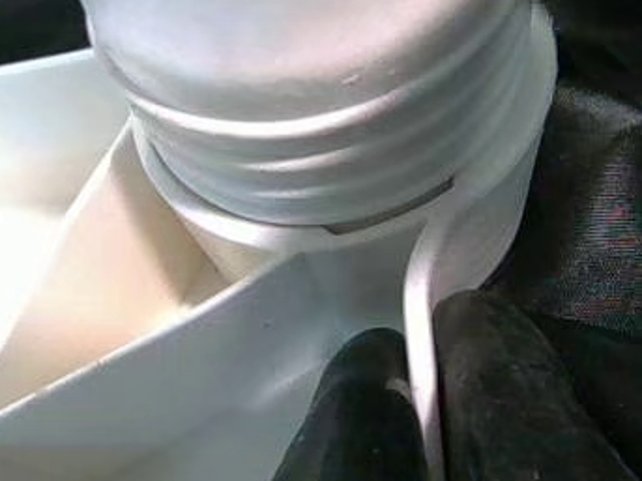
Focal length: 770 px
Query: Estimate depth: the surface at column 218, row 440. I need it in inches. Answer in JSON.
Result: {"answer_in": 5.3}
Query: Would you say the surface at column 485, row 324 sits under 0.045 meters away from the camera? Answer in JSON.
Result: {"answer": false}
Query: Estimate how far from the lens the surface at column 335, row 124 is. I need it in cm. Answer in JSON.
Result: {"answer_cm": 7.6}
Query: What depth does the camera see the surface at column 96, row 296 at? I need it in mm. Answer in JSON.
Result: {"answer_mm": 140}
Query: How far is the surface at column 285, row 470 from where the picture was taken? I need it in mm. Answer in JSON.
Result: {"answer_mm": 70}
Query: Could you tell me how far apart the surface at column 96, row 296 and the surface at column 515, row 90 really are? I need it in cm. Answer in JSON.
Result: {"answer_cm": 8.6}
